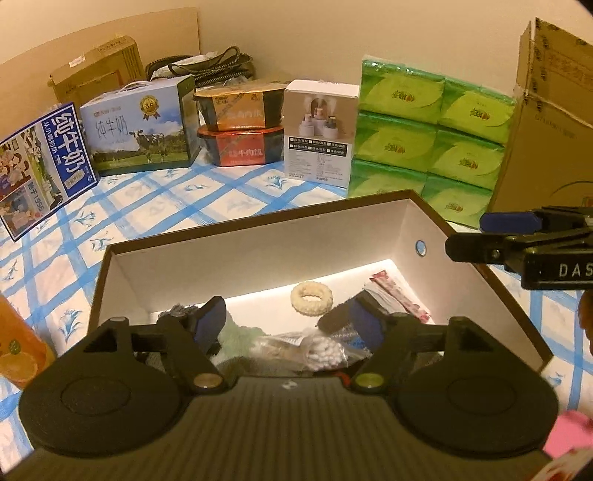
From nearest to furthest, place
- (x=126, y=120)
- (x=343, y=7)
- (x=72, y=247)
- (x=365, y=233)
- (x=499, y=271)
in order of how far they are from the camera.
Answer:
(x=365, y=233) → (x=499, y=271) → (x=72, y=247) → (x=126, y=120) → (x=343, y=7)

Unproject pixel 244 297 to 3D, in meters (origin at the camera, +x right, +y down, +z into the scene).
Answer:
(-0.052, 0.076, 0.326)

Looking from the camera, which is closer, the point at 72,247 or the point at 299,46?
the point at 72,247

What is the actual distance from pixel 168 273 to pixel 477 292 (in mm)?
315

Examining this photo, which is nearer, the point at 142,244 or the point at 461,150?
the point at 142,244

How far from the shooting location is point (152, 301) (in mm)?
290

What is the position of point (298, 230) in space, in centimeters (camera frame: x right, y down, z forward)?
(1.1, -0.4, 28.5)

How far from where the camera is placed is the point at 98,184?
1.845 ft

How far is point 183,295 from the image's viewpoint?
0.30m

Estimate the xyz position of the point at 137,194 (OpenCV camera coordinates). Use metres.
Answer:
(-0.319, -0.086, 0.522)

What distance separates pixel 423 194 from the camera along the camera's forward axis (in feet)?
1.42

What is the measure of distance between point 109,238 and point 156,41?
131.7 cm

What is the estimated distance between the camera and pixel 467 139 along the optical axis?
354mm

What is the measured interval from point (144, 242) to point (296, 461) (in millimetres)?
253

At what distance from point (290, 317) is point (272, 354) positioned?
82 millimetres

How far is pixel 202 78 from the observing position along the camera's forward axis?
98.0 cm

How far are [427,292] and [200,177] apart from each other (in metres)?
0.48

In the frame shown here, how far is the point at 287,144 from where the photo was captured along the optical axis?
0.51 m

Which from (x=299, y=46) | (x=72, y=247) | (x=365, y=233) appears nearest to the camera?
(x=365, y=233)

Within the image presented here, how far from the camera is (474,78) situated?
2.123ft

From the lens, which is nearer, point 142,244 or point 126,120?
point 142,244

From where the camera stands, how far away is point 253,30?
1.07 metres

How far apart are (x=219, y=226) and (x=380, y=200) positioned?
175 mm
